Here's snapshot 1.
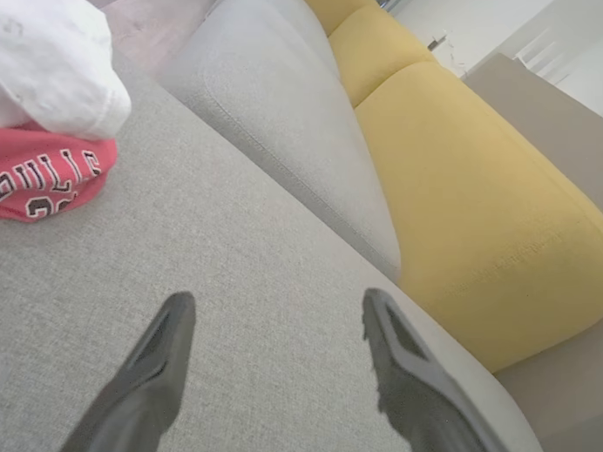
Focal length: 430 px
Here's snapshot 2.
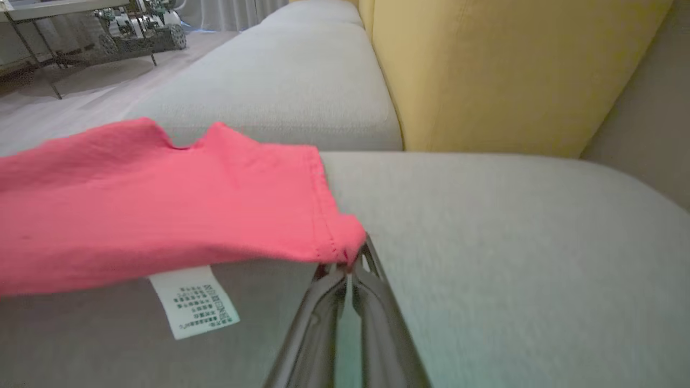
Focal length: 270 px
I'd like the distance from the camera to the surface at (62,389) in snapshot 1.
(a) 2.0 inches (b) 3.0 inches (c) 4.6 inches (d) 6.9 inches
d
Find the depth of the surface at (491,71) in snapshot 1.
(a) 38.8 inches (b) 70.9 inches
b
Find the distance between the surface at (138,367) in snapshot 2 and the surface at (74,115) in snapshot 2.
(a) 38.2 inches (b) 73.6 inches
b
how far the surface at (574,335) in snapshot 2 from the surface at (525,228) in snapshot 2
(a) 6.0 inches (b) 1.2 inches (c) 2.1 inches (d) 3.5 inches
d
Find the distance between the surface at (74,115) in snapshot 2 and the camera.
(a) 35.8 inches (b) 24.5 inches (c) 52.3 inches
c
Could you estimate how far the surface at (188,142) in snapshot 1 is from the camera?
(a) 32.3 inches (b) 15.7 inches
b
